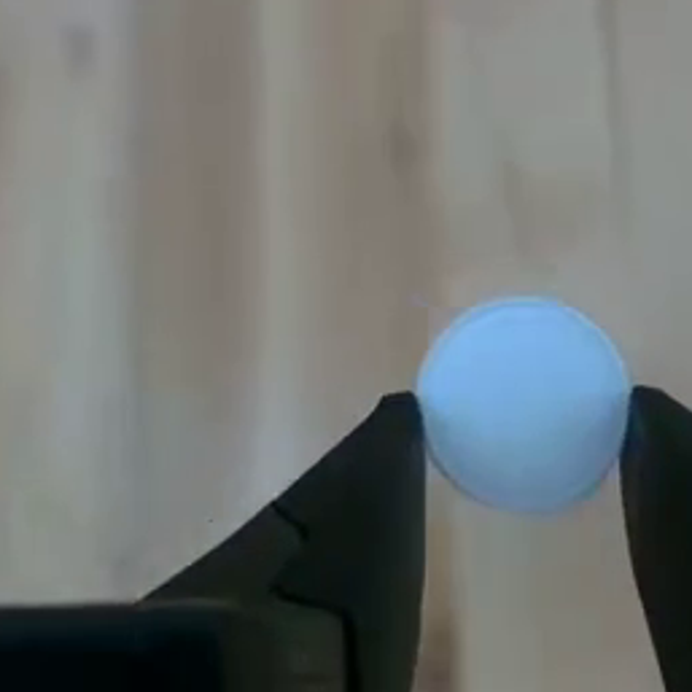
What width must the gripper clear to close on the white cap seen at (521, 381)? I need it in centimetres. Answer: approx. 2.5 centimetres
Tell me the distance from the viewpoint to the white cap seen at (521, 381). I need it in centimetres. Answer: approx. 10.5 centimetres
